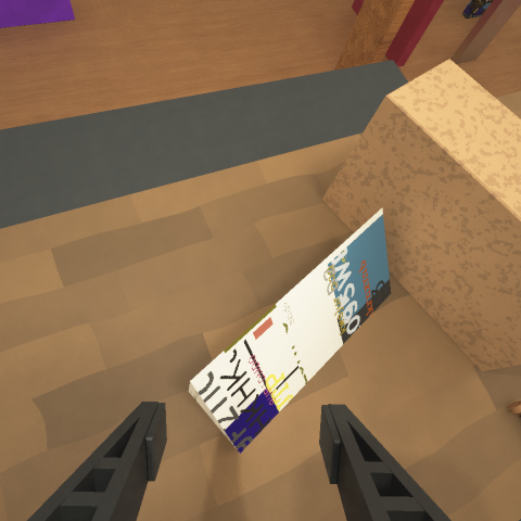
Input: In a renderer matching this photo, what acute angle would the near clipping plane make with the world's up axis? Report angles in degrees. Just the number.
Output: 64
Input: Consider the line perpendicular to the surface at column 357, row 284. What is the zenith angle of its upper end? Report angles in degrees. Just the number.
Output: 52
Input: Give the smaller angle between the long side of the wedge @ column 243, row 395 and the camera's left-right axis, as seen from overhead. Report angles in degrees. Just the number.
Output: 44
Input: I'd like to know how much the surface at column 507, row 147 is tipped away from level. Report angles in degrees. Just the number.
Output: 0
